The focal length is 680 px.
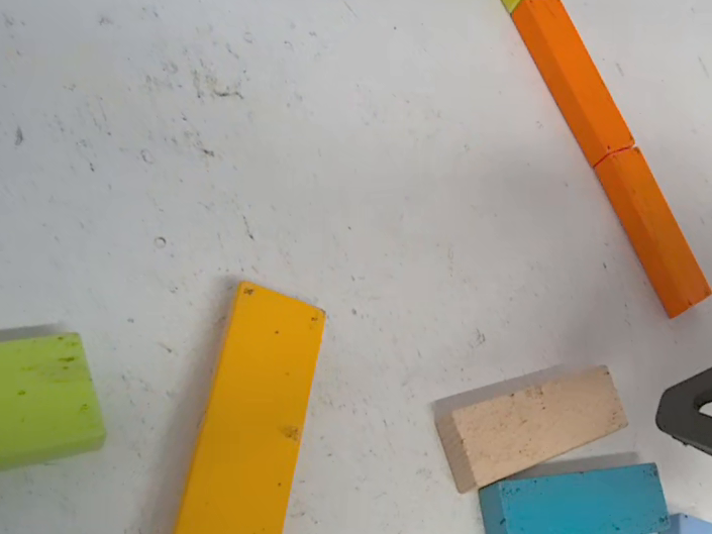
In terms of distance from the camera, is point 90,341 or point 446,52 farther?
point 446,52

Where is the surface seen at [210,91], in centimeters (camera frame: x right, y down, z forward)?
(-5.0, -5.9, 28.4)

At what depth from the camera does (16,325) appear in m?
0.22

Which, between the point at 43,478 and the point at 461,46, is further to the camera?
the point at 461,46

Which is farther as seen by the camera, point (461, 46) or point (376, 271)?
point (461, 46)

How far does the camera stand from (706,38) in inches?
19.26

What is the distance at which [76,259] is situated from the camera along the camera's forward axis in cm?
23.8

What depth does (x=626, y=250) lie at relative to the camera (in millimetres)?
353

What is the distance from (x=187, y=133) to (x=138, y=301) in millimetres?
64

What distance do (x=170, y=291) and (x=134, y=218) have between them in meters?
0.03

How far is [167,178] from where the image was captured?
10.29 inches

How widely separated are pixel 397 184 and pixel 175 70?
0.300 ft

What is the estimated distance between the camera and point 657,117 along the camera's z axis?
0.42m

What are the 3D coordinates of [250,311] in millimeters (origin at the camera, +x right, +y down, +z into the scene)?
(-32, 16, 239)

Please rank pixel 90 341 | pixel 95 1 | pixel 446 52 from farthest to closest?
1. pixel 446 52
2. pixel 95 1
3. pixel 90 341

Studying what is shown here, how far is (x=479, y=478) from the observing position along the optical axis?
248 mm

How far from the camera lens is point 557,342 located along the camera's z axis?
1.009 ft

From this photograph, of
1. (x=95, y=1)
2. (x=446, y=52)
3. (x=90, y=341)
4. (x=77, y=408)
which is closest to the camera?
(x=77, y=408)

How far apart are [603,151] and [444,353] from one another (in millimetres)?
154

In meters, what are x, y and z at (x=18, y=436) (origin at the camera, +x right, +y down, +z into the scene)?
(-0.085, 0.044, 0.199)

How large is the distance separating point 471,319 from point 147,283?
0.13 meters

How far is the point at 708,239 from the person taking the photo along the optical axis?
15.42 inches

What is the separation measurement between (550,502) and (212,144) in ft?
0.59
